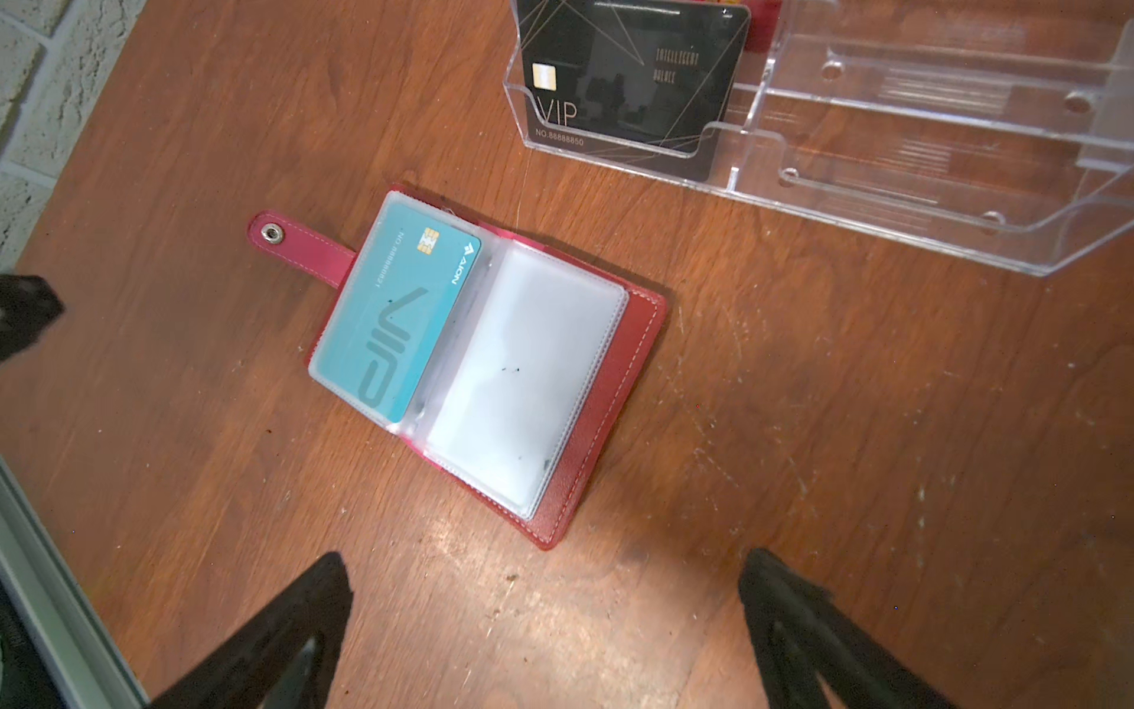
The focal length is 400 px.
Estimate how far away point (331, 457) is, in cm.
20.4
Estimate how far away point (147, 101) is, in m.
0.330
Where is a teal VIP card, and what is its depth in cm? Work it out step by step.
Location: (407, 279)
Endpoints: (350, 402), (435, 217)
Size in the image = √((435 − 350)² + (402 − 217)²) = 204 px
Actual size ≈ 9.0 cm
Depth = focal length × actual size / size in the image = 400 × 9.0 / 204 = 17.6 cm
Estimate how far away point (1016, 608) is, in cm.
11.6
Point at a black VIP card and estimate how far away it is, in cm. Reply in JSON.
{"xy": [628, 65], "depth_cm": 14.4}
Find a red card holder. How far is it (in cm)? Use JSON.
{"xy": [321, 257], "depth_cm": 22.2}
